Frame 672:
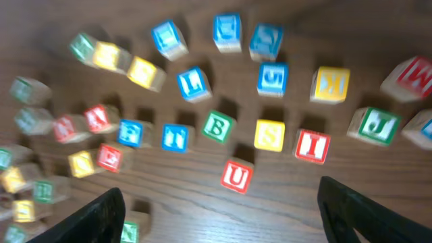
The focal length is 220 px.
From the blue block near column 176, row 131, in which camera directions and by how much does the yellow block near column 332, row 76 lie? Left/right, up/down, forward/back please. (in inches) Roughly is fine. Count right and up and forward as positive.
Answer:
(+7, +2, -1)
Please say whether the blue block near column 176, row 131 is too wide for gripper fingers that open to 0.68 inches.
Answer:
yes
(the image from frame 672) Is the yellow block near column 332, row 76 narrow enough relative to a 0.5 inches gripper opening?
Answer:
no
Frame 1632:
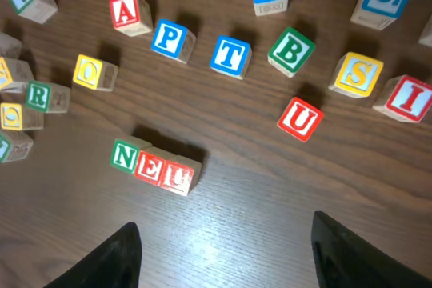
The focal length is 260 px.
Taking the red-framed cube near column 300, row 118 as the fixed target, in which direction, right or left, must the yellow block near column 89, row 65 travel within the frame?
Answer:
right
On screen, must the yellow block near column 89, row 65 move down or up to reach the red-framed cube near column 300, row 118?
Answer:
down
